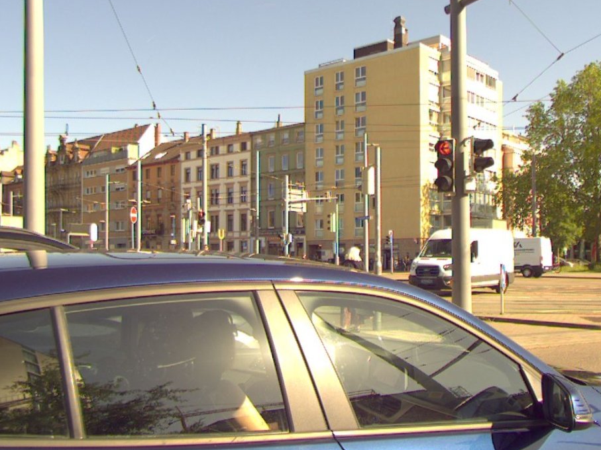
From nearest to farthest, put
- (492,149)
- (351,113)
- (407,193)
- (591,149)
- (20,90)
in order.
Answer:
(20,90) → (591,149) → (407,193) → (351,113) → (492,149)

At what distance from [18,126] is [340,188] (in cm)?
6684

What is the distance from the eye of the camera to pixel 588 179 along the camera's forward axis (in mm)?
67911

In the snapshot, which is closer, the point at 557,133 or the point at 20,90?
the point at 20,90

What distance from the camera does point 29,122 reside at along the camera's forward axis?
8.41 meters

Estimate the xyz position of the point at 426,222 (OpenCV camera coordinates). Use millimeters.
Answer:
(13269, -295, 69509)

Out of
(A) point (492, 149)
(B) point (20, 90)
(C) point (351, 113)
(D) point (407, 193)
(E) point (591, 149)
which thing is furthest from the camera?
(A) point (492, 149)

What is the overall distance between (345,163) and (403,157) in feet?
24.7

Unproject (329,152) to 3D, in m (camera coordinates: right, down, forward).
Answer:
(3.35, -8.02, 75.77)

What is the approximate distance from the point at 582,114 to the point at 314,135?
28.8 metres

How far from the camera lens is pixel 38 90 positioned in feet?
28.1

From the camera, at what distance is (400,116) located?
229ft

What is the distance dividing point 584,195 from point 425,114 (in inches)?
695

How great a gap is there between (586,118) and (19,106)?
6271 centimetres

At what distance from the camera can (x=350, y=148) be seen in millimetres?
74016

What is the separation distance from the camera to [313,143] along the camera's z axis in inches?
3151

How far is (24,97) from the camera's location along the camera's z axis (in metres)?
8.45

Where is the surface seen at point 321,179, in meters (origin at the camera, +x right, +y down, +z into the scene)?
(2.39, -5.11, 76.47)

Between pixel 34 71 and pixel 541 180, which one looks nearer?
pixel 34 71

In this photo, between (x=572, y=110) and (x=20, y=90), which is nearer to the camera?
(x=20, y=90)

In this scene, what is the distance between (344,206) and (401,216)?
7549 millimetres

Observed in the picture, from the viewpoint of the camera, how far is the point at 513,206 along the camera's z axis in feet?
214

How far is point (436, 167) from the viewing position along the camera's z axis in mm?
10361
